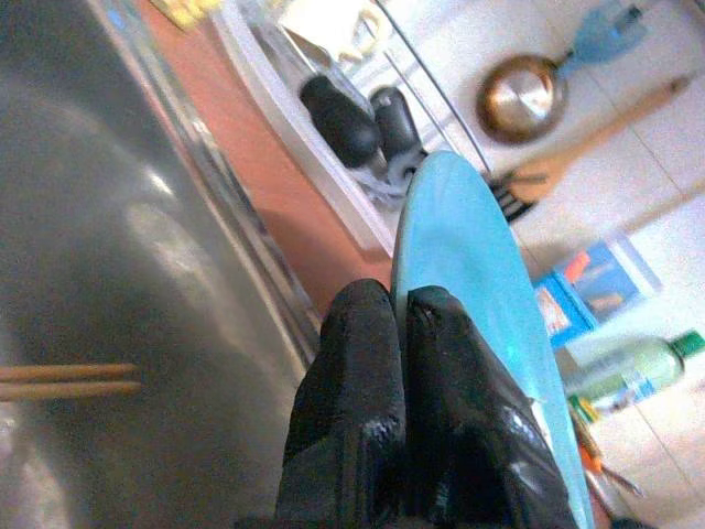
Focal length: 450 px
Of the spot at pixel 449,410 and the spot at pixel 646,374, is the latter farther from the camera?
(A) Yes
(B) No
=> (A) Yes
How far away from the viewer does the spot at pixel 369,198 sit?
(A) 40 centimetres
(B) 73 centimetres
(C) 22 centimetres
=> (A) 40 centimetres
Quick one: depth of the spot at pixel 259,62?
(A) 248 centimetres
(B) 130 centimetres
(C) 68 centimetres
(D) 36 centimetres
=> (D) 36 centimetres
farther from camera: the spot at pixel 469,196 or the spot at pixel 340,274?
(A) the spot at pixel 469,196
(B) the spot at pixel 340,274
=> (B) the spot at pixel 340,274
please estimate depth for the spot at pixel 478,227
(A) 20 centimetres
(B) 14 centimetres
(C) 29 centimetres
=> (A) 20 centimetres
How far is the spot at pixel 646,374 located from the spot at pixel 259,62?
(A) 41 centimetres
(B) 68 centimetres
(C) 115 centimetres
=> (B) 68 centimetres
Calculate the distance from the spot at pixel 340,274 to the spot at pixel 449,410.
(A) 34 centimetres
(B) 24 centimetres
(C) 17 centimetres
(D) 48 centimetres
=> (B) 24 centimetres
